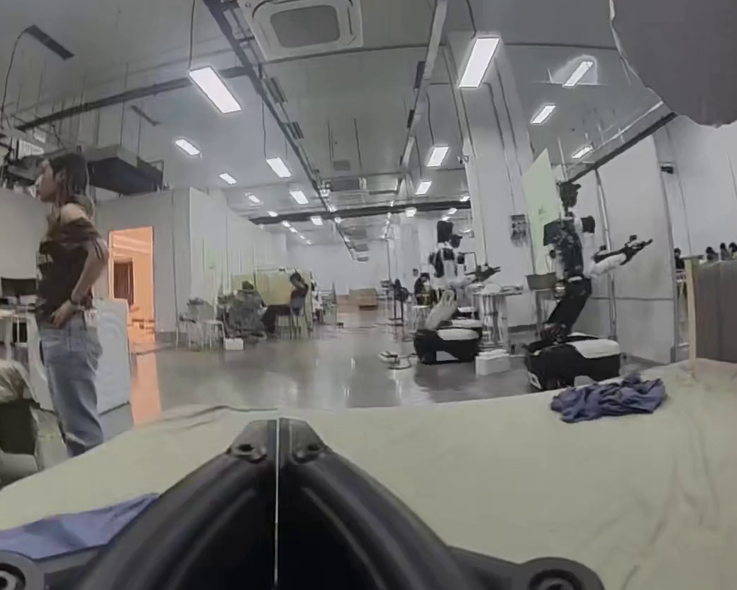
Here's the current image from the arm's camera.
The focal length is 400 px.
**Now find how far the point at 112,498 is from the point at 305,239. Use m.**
7.990m

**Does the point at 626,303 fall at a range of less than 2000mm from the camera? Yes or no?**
no

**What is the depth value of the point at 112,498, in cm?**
57.7cm

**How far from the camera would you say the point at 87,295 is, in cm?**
114.8cm

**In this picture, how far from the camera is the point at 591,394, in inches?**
40.5in

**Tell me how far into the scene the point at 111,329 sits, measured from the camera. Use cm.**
257.0cm

